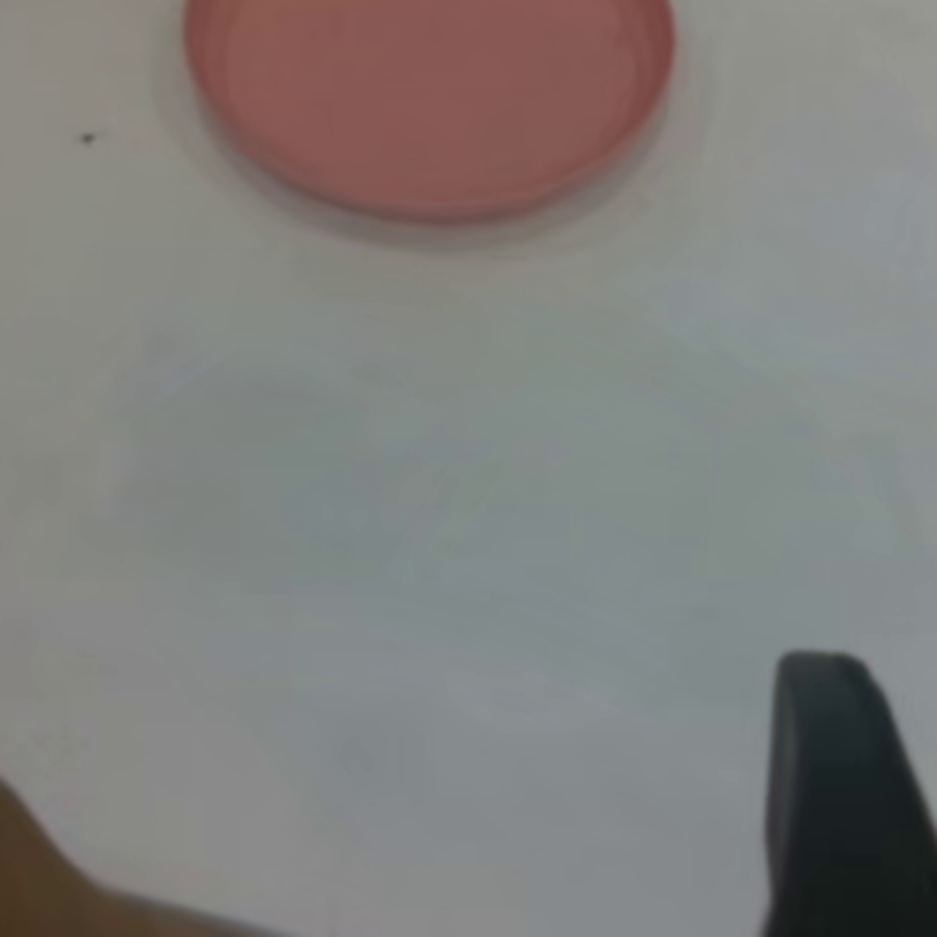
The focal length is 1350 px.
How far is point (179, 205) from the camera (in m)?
0.53
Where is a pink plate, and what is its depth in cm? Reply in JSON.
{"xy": [430, 41], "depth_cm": 57.7}
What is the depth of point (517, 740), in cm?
42.6
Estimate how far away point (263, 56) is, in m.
0.57
